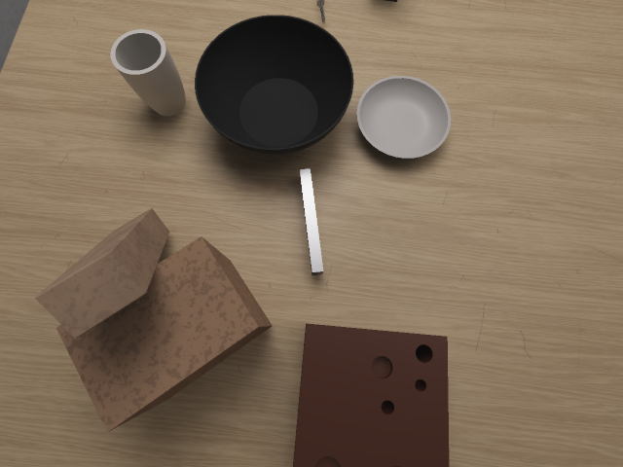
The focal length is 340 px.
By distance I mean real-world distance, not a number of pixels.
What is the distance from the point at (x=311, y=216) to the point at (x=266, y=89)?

159 mm

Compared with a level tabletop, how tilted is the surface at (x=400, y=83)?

52°

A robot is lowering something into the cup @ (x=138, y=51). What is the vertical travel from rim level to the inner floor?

63 mm

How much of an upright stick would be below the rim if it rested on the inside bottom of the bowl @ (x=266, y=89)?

51 mm

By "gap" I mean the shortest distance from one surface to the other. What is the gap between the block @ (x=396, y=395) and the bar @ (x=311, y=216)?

45 mm

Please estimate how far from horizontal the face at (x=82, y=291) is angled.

32°

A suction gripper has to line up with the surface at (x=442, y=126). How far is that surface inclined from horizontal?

50°

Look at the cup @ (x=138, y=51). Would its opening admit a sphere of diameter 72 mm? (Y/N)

N

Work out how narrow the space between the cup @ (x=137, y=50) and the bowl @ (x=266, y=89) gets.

23 mm

